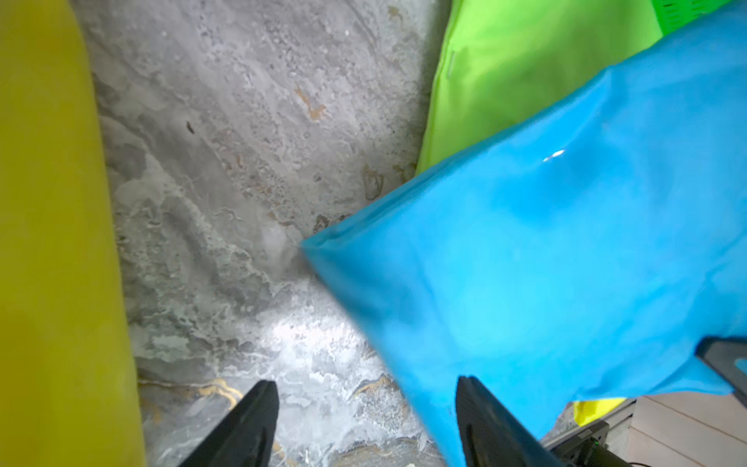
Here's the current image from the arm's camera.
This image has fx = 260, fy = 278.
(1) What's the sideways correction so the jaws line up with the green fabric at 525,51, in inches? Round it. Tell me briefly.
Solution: Just about 3 inches to the right.
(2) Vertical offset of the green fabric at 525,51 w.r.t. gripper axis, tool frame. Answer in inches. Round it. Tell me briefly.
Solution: 4 inches up in the wrist view.
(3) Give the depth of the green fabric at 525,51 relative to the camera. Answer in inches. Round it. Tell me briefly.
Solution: Around 5 inches.
